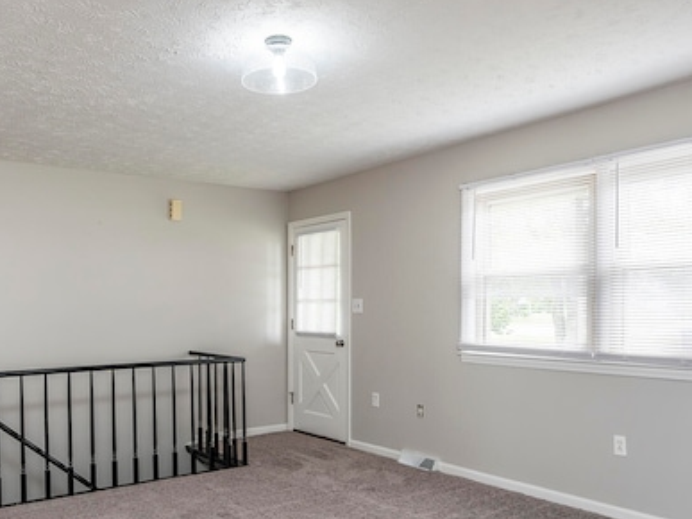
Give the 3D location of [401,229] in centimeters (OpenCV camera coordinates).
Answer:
(44, -24, 529)

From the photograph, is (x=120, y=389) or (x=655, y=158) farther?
(x=120, y=389)

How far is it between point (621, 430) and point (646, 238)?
1.11m

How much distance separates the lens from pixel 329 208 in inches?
237

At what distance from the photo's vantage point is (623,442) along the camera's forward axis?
149 inches

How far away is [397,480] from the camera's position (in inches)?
177

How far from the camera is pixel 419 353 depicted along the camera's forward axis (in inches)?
200

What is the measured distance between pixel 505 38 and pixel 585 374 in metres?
2.13

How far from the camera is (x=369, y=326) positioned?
18.2 ft

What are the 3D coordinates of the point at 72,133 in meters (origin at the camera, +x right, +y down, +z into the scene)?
(-1.84, -0.85, 4.11)

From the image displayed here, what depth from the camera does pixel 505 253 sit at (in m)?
4.53

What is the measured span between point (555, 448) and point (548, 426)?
138 millimetres

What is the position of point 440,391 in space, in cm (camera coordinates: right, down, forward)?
(71, 101, 488)

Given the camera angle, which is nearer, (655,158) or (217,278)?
(655,158)

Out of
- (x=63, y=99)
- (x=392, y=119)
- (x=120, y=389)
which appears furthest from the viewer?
(x=120, y=389)

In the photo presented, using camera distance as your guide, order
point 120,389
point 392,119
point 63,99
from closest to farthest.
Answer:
point 63,99 < point 392,119 < point 120,389

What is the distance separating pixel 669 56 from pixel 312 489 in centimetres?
325

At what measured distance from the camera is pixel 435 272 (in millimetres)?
4972

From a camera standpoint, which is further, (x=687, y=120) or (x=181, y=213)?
(x=181, y=213)

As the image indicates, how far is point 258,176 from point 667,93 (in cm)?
322

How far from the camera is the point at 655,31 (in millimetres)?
2971

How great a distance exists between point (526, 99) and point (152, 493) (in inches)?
134

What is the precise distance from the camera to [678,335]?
3629 millimetres
